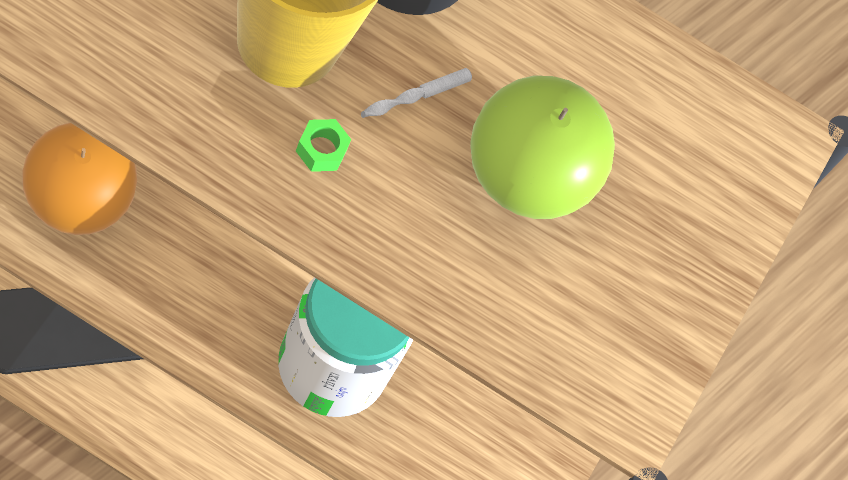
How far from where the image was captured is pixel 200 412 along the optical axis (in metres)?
1.598

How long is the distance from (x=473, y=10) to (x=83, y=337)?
573 mm

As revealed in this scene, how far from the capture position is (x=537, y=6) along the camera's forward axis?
1169mm

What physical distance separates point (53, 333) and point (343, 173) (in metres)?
0.564

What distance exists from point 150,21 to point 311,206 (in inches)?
5.59

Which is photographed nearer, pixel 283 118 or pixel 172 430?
pixel 283 118

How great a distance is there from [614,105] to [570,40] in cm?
4.8

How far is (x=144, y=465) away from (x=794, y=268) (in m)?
0.616

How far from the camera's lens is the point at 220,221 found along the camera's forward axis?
1.369m

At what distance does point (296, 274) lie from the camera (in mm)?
1366

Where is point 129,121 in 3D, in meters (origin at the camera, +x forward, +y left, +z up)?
(1.083, 0.163, 0.065)

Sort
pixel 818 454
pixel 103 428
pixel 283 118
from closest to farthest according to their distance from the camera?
pixel 283 118 → pixel 103 428 → pixel 818 454

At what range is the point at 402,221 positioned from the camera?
109.5 cm

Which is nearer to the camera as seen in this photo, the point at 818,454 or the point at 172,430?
the point at 172,430

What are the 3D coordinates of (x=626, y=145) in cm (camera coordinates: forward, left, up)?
(114.5, -11.8, 5.5)

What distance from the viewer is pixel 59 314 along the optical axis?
159.6 centimetres

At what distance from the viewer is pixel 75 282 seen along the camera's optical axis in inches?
52.34

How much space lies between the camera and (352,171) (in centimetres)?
110.1

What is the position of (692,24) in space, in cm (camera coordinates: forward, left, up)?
(185.5, -25.4, 20.4)

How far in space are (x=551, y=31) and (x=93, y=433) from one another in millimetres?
600

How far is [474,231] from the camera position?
1.102 m

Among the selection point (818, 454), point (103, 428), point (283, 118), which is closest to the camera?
point (283, 118)
